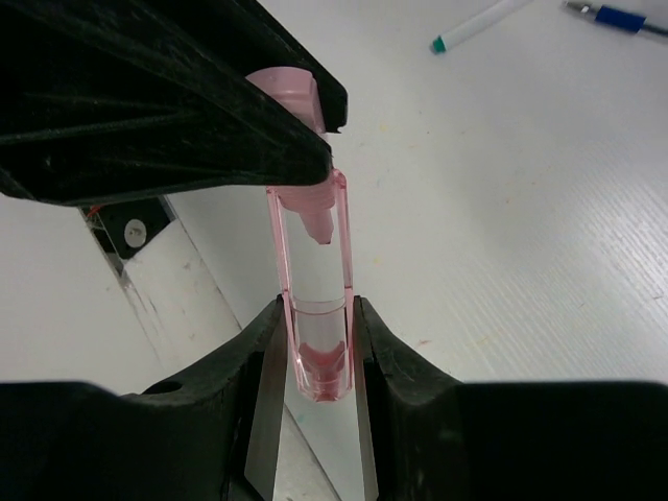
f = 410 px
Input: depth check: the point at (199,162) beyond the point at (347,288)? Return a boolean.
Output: false
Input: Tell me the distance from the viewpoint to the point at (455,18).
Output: 0.323 m
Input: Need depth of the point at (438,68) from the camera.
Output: 0.328 m
